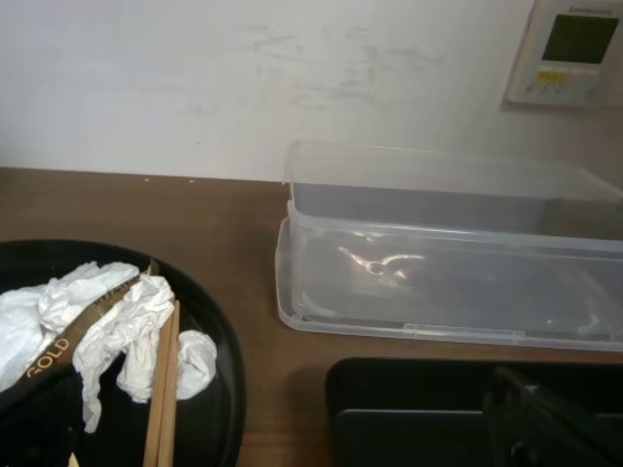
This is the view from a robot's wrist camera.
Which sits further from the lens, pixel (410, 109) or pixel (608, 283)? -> Pixel (410, 109).
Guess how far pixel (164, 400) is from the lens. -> 26 cm.
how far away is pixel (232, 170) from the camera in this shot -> 62 cm.
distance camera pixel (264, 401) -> 29 cm.
